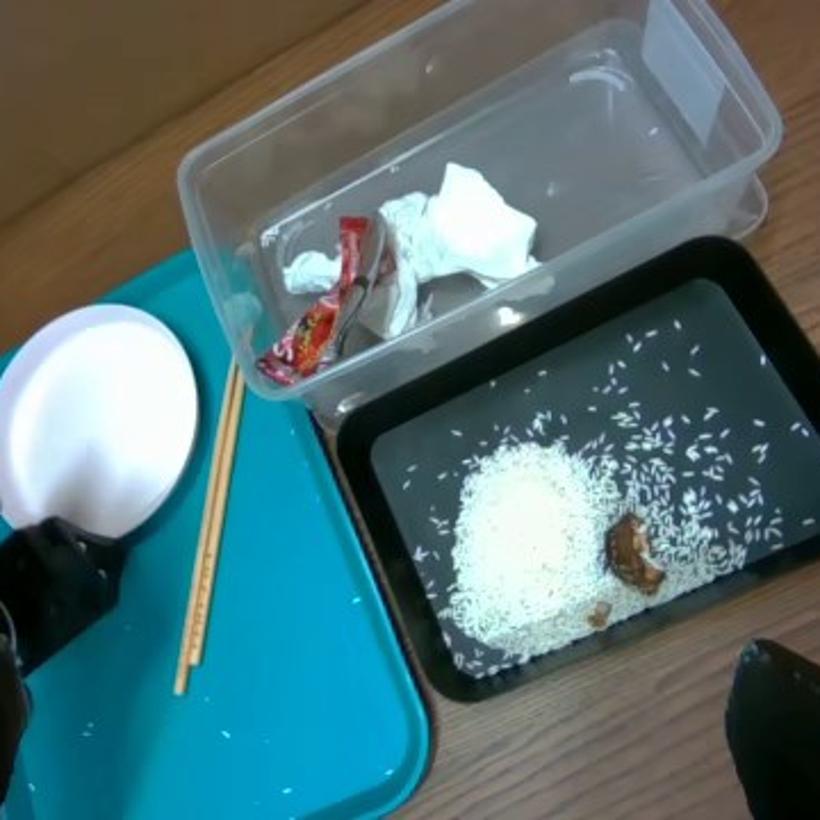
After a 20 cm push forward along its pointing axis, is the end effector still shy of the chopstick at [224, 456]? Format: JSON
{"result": true}

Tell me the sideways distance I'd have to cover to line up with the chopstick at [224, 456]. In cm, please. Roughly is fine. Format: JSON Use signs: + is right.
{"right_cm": -11}

